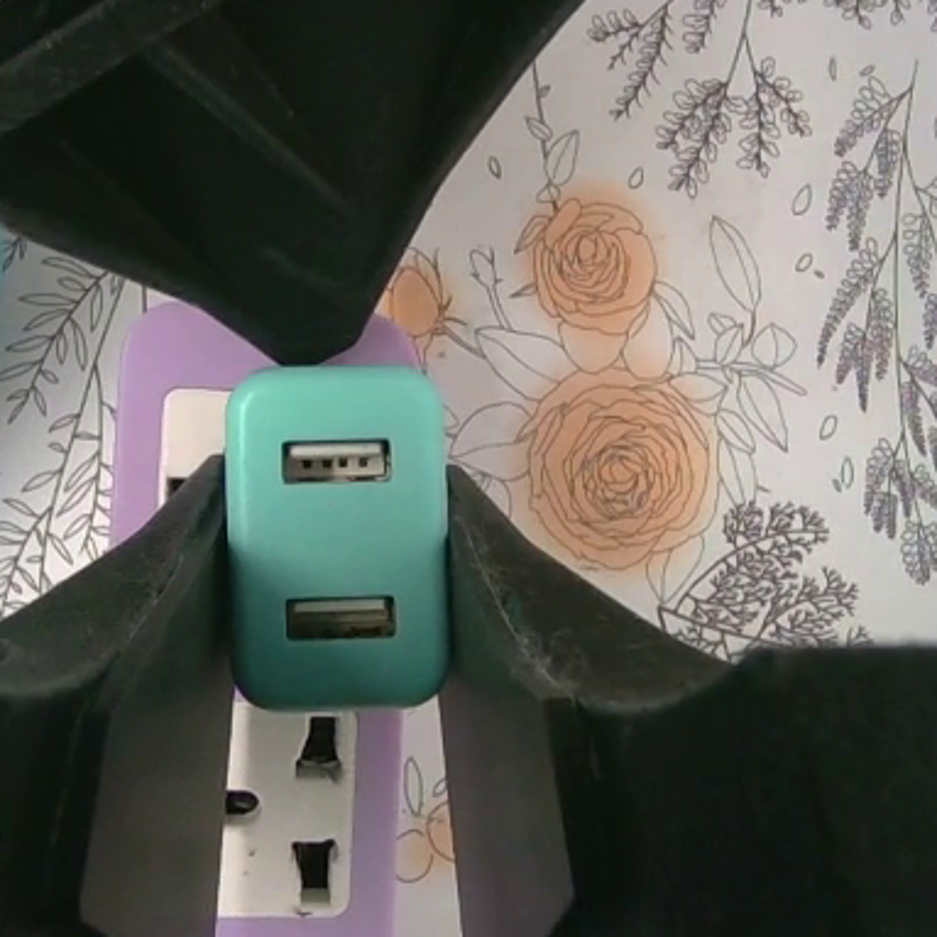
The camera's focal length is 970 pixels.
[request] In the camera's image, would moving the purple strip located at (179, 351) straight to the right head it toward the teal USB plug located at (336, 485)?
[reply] Yes.
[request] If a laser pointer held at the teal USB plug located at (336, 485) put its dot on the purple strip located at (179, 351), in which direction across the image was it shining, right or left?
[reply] Left.
